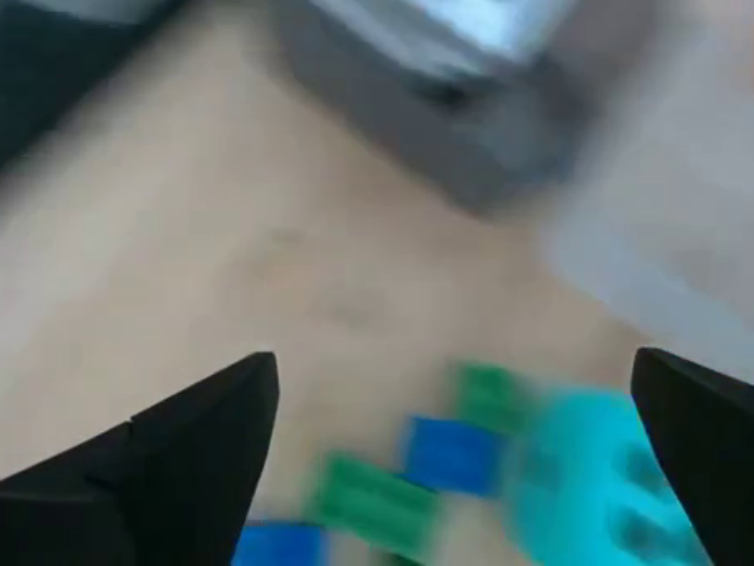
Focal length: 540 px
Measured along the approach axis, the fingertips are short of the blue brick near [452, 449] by 4.8 inches.
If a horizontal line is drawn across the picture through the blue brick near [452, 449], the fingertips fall above it.
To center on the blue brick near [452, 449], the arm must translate right.
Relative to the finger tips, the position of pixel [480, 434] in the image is lower.
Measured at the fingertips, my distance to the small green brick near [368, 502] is 6.9 inches.
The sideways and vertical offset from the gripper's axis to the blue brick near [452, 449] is 0.5 inches to the right and 4.6 inches down.
